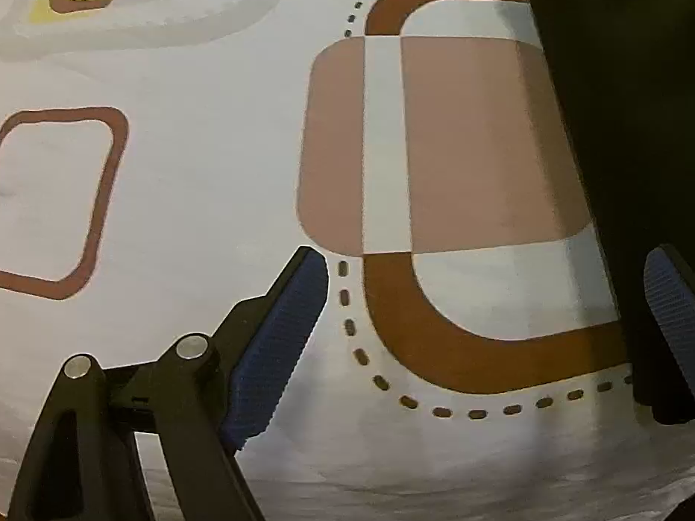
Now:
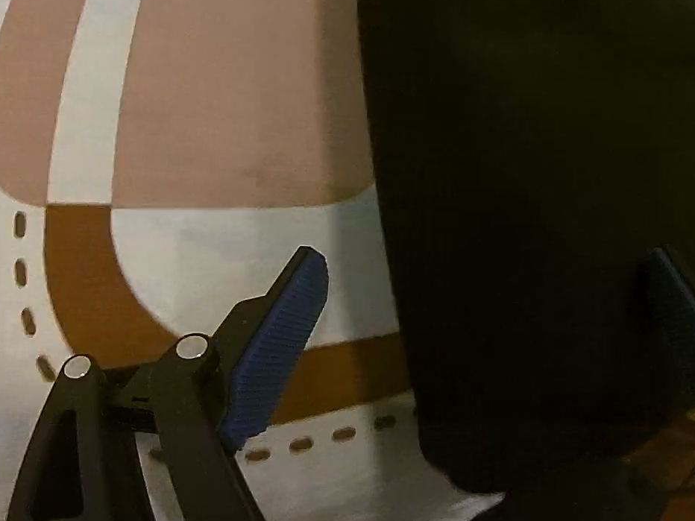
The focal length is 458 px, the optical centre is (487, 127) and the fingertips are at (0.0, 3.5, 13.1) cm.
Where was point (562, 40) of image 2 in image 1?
out of view
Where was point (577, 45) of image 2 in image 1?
out of view
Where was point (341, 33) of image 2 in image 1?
[549, 126]
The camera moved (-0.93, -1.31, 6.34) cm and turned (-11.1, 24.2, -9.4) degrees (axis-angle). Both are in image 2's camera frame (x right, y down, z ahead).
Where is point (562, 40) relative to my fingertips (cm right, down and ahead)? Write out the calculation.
Match in image 1: out of view, so can't triangulate
Depth by eye ≈ 16.5 cm
Right of the camera = (x - centre x) · depth / focal length = (562 - 487) · 16.5 / 458 = 2.7 cm
Down from the camera = (y - centre y) · depth / focal length = (40 - 127) · 16.5 / 458 = -3.1 cm
From the fingertips = (right, down, depth) - fingertips = (2.7, -3.1, 16.5) - (0.0, 3.5, 13.1) = (2.7, -6.6, 3.4) cm
Between the fingers? no
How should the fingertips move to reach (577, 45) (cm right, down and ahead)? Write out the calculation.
Match in image 1: out of view, so can't triangulate
Depth by eye ≈ 16.9 cm
Right of the camera = (x - centre x) · depth / focal length = (577 - 487) · 16.9 / 458 = 3.3 cm
Down from the camera = (y - centre y) · depth / focal length = (45 - 127) · 16.9 / 458 = -3.0 cm
From the fingertips = (right, down, depth) - fingertips = (3.3, -3.0, 16.9) - (0.0, 3.5, 13.1) = (3.3, -6.5, 3.8) cm
Between the fingers? no
